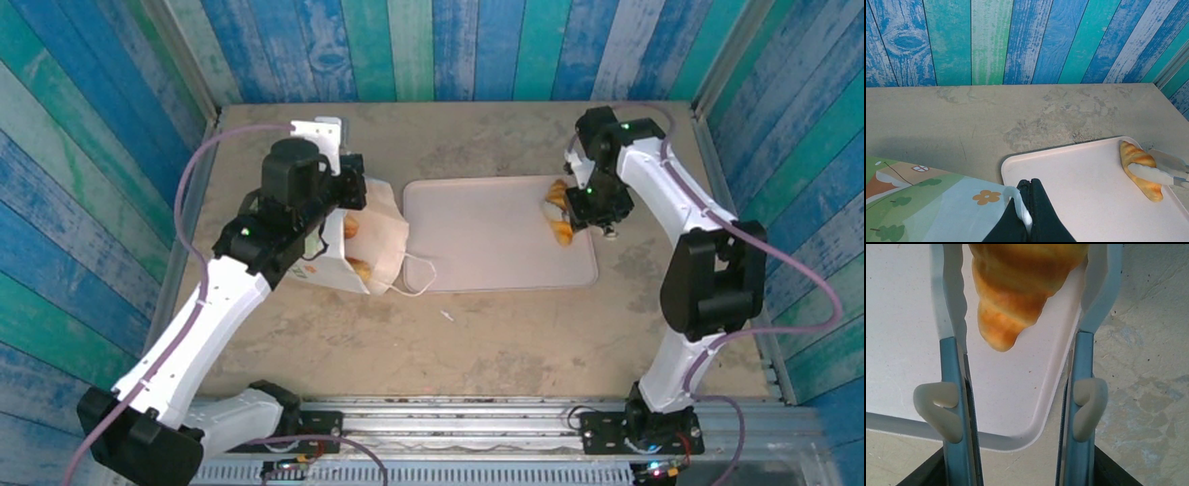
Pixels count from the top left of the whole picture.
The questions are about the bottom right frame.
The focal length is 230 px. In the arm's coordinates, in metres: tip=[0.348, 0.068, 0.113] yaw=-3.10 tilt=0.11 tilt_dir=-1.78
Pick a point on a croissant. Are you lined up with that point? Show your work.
Croissant: at (1015, 299)
Where the gripper would land: (1015, 368)
Gap right in the picture ~ 0.000 m
Gap up in the picture ~ 0.056 m
Picture right, in the arm's axes = (cos(yaw), sin(yaw)) = (cos(-3.10), sin(-3.10)) = (-0.999, -0.042)
Picture up, in the arm's axes = (-sin(yaw), cos(yaw)) = (0.042, -0.999)
Move = gap right * picture right + gap up * picture up = 0.000 * (-0.999, -0.042) + 0.056 * (0.042, -0.999) = (0.002, -0.056) m
New position = tip + move = (0.348, 0.068) + (0.002, -0.056) = (0.350, 0.012) m
Length of the move = sqrt(0.002**2 + (-0.056)**2) = 0.056 m
Lined up (within 0.02 m)? 0.056 >= 0.02, so no
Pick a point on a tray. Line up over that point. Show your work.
Tray: at (886, 322)
Where the gripper would land: (1015, 368)
Gap right in the picture ~ -0.098 m
Gap up in the picture ~ 0.039 m
Picture right, in the arm's axes = (cos(yaw), sin(yaw)) = (cos(-3.10), sin(-3.10)) = (-0.999, -0.042)
Picture up, in the arm's axes = (-sin(yaw), cos(yaw)) = (0.042, -0.999)
Move = gap right * picture right + gap up * picture up = -0.098 * (-0.999, -0.042) + 0.039 * (0.042, -0.999) = (0.100, -0.035) m
New position = tip + move = (0.348, 0.068) + (0.100, -0.035) = (0.448, 0.033) m
Length of the move = sqrt(0.100**2 + (-0.035)**2) = 0.106 m
Lined up before the move (within 0.02 m)? 0.106 >= 0.02, so no
